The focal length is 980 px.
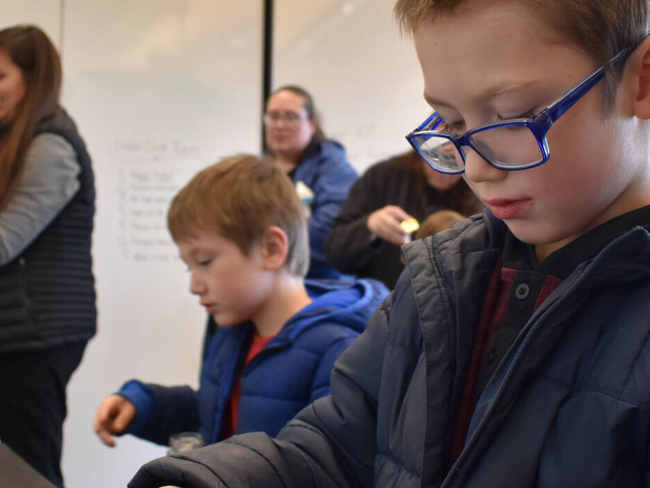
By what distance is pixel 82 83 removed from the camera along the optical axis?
15.9ft

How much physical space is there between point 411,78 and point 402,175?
272 cm

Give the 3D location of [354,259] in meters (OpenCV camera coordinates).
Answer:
(0.09, 0.05, 2.99)

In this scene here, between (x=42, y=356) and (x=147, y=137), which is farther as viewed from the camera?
(x=147, y=137)

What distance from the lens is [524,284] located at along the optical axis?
2.92 ft

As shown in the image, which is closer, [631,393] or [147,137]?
[631,393]

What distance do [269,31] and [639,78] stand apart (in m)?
4.60

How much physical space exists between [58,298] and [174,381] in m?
2.18

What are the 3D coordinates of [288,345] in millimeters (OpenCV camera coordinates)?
(-59, 167, 1616)

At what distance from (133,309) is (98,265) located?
27cm

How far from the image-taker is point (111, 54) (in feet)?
16.1

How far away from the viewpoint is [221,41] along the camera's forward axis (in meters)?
5.17

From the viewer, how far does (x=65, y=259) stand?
272cm

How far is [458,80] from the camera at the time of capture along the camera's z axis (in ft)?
2.71

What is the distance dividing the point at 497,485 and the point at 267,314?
3.41 ft

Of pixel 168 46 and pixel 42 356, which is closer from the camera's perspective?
pixel 42 356

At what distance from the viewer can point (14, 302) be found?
265 centimetres

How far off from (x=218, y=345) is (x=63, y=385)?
1.02 meters

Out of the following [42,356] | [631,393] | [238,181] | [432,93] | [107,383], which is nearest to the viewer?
[631,393]

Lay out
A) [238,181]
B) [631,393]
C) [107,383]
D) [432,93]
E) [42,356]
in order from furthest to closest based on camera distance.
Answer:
[107,383]
[42,356]
[238,181]
[432,93]
[631,393]

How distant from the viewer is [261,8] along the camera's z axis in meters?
5.27

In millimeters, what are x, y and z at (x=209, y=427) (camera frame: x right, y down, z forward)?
(-208, 331, 1768)

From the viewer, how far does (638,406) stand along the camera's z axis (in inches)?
27.8
